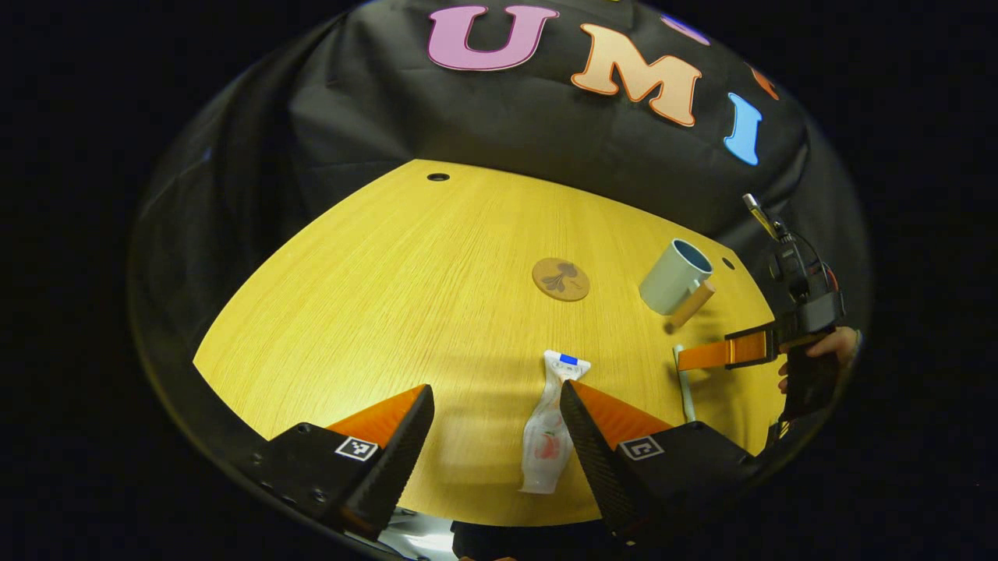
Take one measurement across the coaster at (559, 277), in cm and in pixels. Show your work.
True size ≈ 8.3 cm
Opposite edges: (532, 270), (589, 289)
Size in pixels = √((589 − 532)² + (289 − 270)²) = 60 px
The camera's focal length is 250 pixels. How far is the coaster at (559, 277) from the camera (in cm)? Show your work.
Distance = focal length × true size ÷ size in pixels = 250 × 8.3 ÷ 60 = 34.6 cm
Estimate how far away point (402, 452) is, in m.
0.078
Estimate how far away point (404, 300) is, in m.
0.270
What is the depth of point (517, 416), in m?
0.194
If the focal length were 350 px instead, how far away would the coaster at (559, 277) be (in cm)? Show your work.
Distance = focal length × true size ÷ size in pixels = 350 × 8.3 ÷ 60 = 48.4 cm
